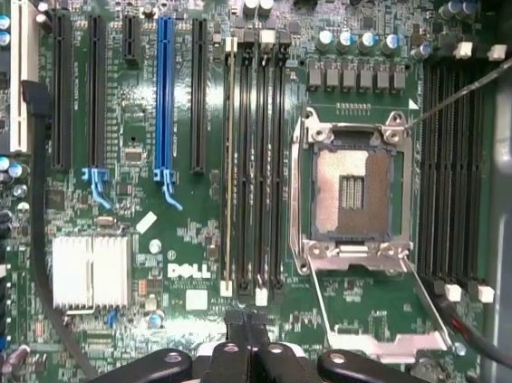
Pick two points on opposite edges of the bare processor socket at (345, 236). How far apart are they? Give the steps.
Actual size ~ 7.6 cm
Endpoints: (291, 247), (409, 224)
Size in pixels = sqrt((409 - 291)**2 + (247 - 224)**2) = 120 px
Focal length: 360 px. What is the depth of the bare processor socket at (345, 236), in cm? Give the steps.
Distance from the camera = focal length * actual size / size in pixels = 360 * 7.6 / 120 = 22.8 cm
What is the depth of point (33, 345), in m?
0.219
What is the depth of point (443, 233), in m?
0.221
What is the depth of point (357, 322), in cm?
22.6
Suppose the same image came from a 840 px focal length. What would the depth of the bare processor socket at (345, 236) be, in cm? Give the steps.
Distance from the camera = focal length * actual size / size in pixels = 840 * 7.6 / 120 = 53.2 cm
